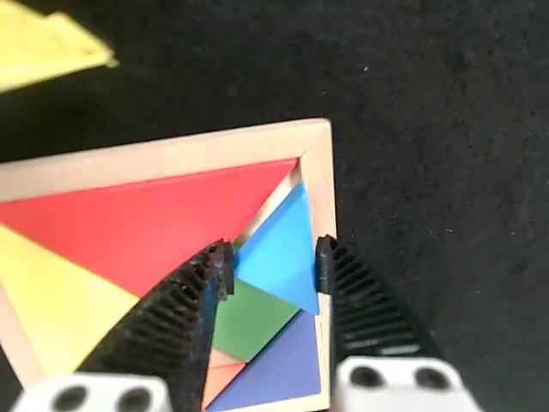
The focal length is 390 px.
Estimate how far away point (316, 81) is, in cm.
12.6
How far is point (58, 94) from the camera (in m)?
0.117
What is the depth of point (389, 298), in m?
0.100
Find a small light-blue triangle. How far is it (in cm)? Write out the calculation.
Position in the image: (284, 244)
Opposite edges: (237, 252), (313, 248)
Span in the image = sqrt((313 - 237)^2 + (252 - 248)^2) = 76 px
True span ≈ 2.5 cm
Depth = focal length * true span / span in the image = 390 * 2.5 / 76 = 12.8 cm
